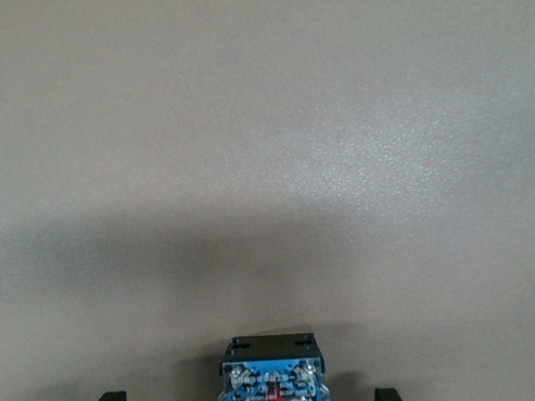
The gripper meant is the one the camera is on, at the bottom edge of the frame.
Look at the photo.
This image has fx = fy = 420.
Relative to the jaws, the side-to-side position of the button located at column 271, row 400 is 0.8 cm to the right.
